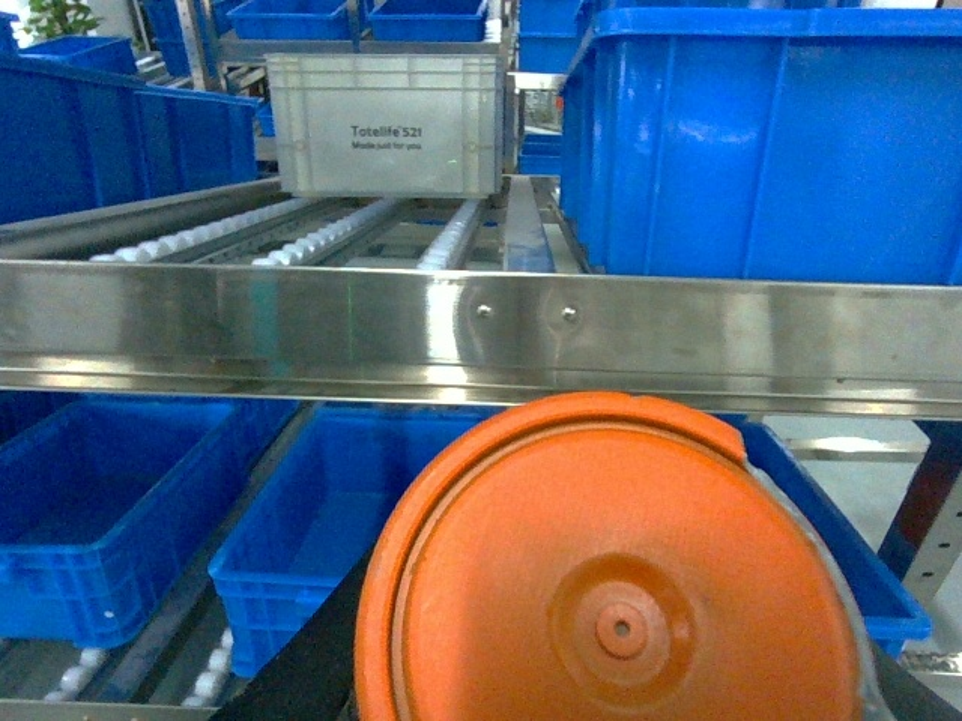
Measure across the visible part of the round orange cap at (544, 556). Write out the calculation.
Actual size ≈ 5.1 cm
Endpoints: (373, 556), (822, 556)
Size in pixels = 822 − 373 = 449 px
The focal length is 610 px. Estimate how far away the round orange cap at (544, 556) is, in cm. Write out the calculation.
Depth = focal length × actual size ÷ size in pixels = 610 × 5.1 ÷ 449 = 6.9 cm
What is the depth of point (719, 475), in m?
0.07
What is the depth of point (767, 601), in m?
0.07
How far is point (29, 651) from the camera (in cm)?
78.7
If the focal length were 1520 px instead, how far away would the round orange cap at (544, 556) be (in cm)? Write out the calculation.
Depth = focal length × actual size ÷ size in pixels = 1520 × 5.1 ÷ 449 = 17.3 cm
